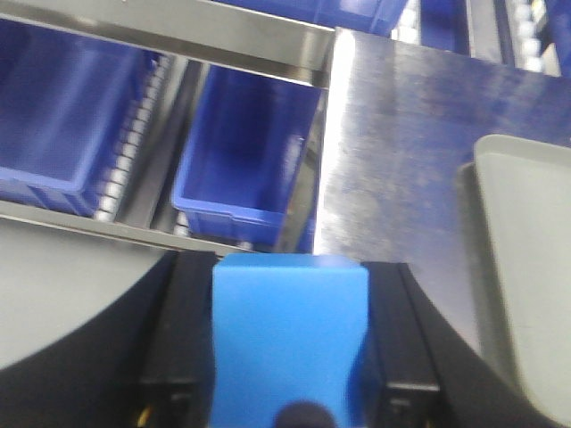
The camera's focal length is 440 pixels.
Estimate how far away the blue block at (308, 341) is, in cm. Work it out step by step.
Real span ≈ 3.1 cm
Edges: (213, 340), (361, 343)
Span in the image = √((361 − 213)² + (343 − 340)²) = 148 px
Depth = focal length × real span ÷ span in the image = 440 × 3.1 ÷ 148 = 9.2 cm
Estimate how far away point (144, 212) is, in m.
0.96
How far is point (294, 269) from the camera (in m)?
0.10
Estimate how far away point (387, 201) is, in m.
0.36
